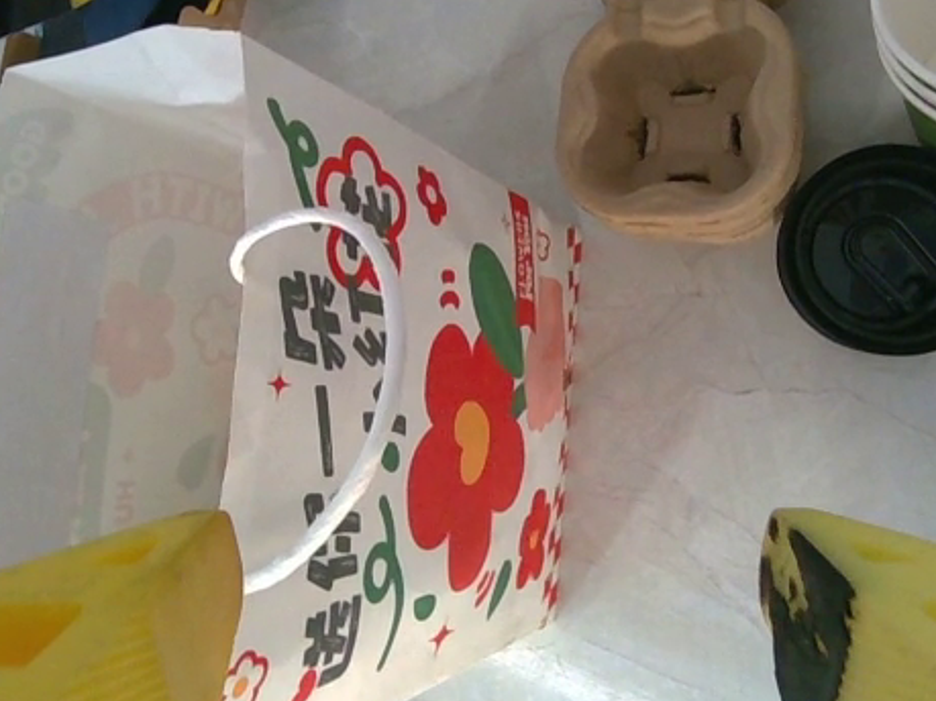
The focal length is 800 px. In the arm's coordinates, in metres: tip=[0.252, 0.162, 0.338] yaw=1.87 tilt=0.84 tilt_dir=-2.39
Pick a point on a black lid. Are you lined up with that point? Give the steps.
Black lid: pixel (896, 241)
Where the gripper would land if lowered vertically: (798, 490)
Offset right in the image ≈ 0.056 m
Offset up in the image ≈ 0.106 m
Image right, in the arm's axes = (cos(yaw), sin(yaw)) = (cos(1.87), sin(1.87)) = (-0.295, 0.956)
Image up, in the arm's axes = (-sin(yaw), cos(yaw)) = (-0.956, -0.295)
Move = offset right × image right + offset up × image up = 0.056 × (-0.295, 0.956) + 0.106 × (-0.956, -0.295) = (-0.118, 0.022) m
Goal = tip + move = (0.252, 0.162) + (-0.118, 0.022) = (0.134, 0.184) m
Length of the move = √((-0.118)² + 0.022²) = 0.120 m
Lined up (within 0.02 m)? 0.120 ≥ 0.02, so no
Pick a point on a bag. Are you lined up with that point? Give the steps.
Bag: pixel (94, 369)
Where the gripper would land if lowered vertically: (798, 490)
Offset right in the image ≈ -0.232 m
Offset up in the image ≈ 0.049 m
Image right, in the arm's axes = (cos(yaw), sin(yaw)) = (cos(1.87), sin(1.87)) = (-0.295, 0.956)
Image up, in the arm's axes = (-sin(yaw), cos(yaw)) = (-0.956, -0.295)
Move = offset right × image right + offset up × image up = -0.232 × (-0.295, 0.956) + 0.049 × (-0.956, -0.295) = (0.022, -0.236) m
Goal = tip + move = (0.252, 0.162) + (0.022, -0.236) = (0.274, -0.074) m
Length of the move = √(0.022² + (-0.236)²) = 0.237 m
Lined up (within 0.02 m)? 0.237 ≥ 0.02, so no
